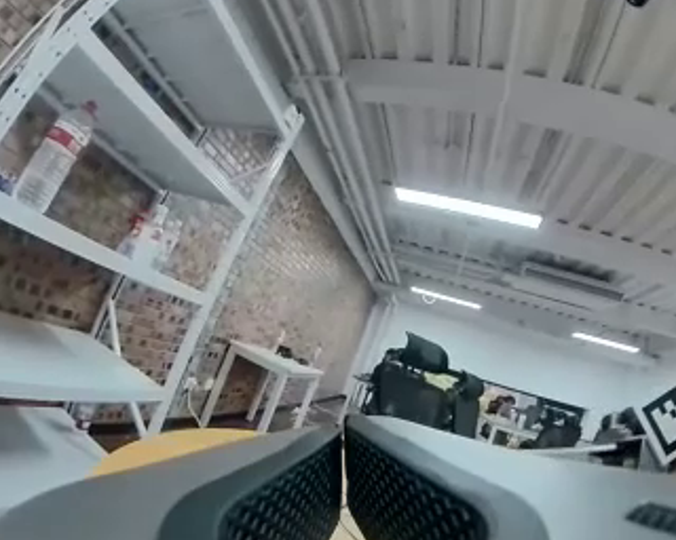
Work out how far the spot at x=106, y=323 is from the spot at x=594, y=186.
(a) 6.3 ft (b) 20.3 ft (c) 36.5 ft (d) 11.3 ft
(d)
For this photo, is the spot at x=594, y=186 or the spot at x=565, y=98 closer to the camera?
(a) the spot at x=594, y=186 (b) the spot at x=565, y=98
(b)
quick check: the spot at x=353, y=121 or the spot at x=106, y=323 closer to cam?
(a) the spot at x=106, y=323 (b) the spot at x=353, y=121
(a)
